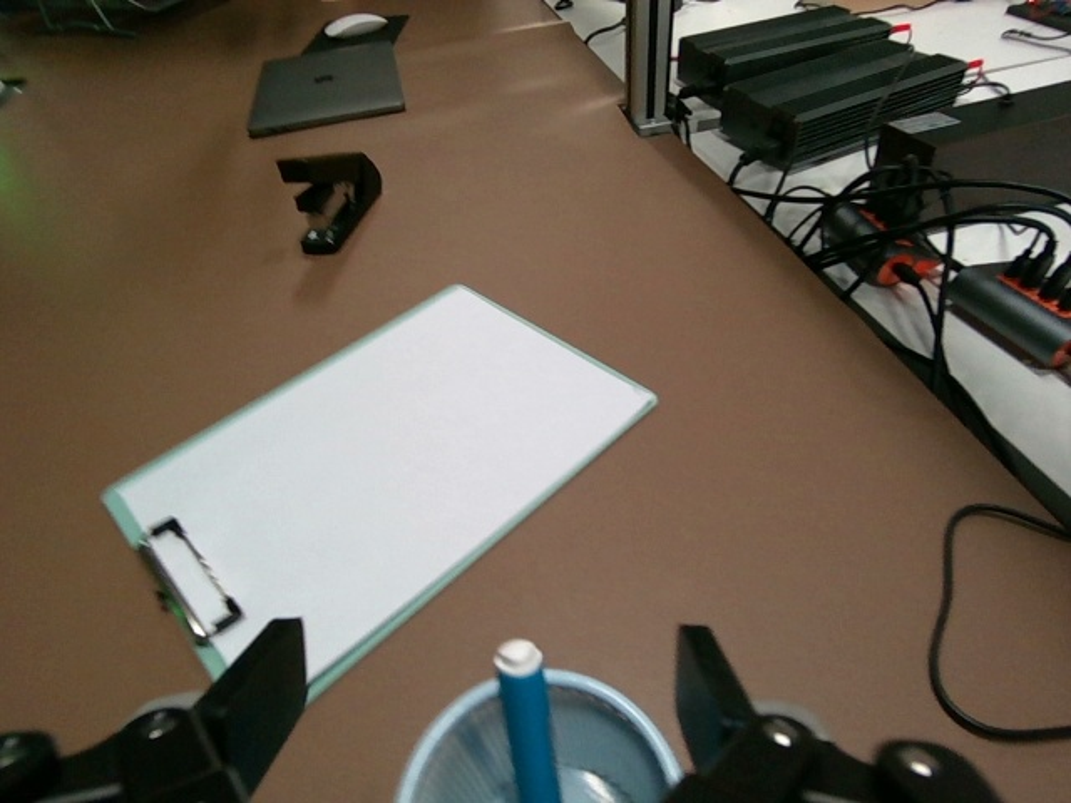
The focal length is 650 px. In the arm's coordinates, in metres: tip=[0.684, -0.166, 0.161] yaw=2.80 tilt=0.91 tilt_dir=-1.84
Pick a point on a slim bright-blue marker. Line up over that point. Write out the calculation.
Slim bright-blue marker: pixel (519, 659)
Where the gripper would land: (522, 717)
Error right in the picture ≈ 0.001 m
Error up in the picture ≈ 0.013 m
Picture right, in the arm's axes = (cos(yaw), sin(yaw)) = (cos(2.80), sin(2.80)) = (-0.942, 0.335)
Picture up, in the arm's axes = (-sin(yaw), cos(yaw)) = (-0.335, -0.942)
Move = error right × picture right + error up × picture up = 0.001 × (-0.942, 0.335) + 0.013 × (-0.335, -0.942) = (-0.005, -0.012) m
Target = tip + move = (0.684, -0.166) + (-0.005, -0.012) = (0.679, -0.178) m
Length of the move = √((-0.005)² + (-0.012)²) = 0.013 m
Lined up before moving (within 0.02 m)? 0.013 < 0.02, so yes
